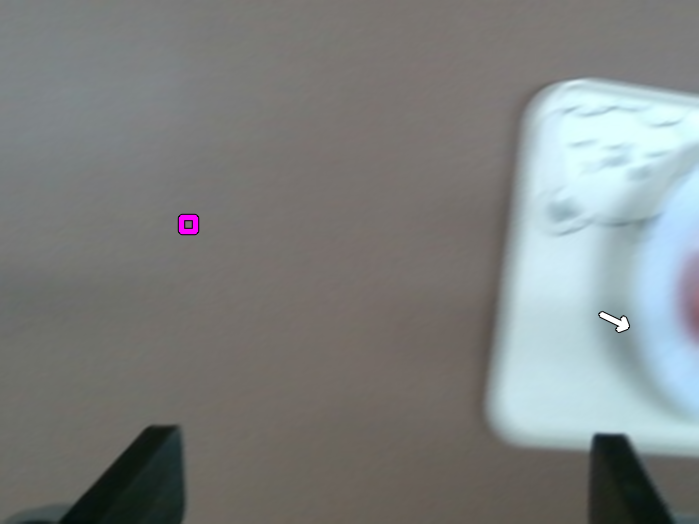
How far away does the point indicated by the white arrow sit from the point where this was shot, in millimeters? That's 504 millimeters.
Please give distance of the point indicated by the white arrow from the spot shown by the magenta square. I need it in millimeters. Just about 326 millimeters.
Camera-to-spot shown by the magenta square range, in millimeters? It's 492 millimeters away.
